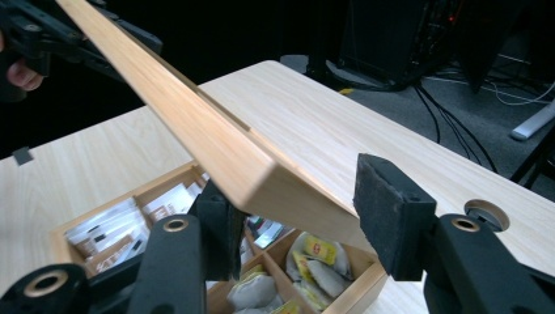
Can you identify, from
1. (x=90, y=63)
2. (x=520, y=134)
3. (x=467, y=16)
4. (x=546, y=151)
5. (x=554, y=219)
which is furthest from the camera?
(x=467, y=16)

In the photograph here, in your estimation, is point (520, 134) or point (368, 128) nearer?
point (368, 128)

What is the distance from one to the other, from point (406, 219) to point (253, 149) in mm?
43

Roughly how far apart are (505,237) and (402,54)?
149.9 centimetres

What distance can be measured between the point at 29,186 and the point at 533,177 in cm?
127.9

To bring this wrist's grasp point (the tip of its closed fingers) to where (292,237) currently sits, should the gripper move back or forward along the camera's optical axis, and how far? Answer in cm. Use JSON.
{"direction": "forward", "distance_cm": 15.5}

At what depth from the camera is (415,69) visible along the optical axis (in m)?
1.74

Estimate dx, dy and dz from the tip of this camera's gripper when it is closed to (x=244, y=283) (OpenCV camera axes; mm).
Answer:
(-37, 100, 131)

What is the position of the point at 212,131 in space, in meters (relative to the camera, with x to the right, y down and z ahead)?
(-0.014, -0.006, 0.064)

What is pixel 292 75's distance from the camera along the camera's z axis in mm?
645

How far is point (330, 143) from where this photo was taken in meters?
0.47

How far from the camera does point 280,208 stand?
0.220ft

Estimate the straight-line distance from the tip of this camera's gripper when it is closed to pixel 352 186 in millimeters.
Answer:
305

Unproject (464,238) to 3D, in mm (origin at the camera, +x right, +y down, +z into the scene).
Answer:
(41, 18, 61)

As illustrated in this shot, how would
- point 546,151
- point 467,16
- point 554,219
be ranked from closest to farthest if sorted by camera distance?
point 554,219 → point 546,151 → point 467,16

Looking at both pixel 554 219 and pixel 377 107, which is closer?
pixel 554 219

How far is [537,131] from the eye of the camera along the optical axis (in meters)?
1.42

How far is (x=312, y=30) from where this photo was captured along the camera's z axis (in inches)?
62.16

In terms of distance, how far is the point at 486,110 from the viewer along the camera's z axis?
5.247ft

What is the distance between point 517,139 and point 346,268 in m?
1.62

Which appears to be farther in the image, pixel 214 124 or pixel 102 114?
pixel 102 114

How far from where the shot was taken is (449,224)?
66 mm

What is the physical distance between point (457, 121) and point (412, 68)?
16.69 inches

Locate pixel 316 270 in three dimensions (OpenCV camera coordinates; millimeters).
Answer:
(36, 100, 252)

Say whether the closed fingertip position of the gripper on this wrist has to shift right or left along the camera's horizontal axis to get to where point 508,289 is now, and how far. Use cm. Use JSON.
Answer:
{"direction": "right", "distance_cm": 3.1}

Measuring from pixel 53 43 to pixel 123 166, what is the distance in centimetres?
27.8

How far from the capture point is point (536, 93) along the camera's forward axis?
1.69m
